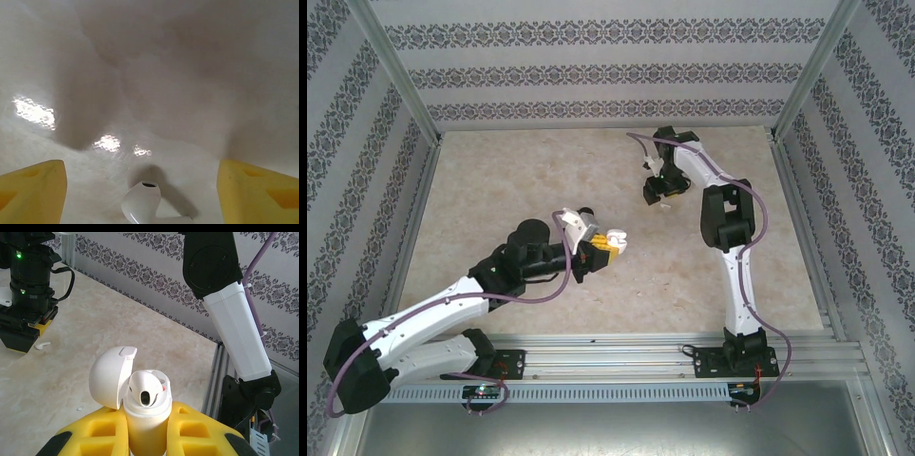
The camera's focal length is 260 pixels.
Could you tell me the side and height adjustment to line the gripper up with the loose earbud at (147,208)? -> Lining the jaws up with the loose earbud at (147,208) requires a translation of 0.2 cm right and 1.4 cm down.
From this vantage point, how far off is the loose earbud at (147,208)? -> Relative to the camera, the loose earbud at (147,208) sits at a depth of 9.6 cm.
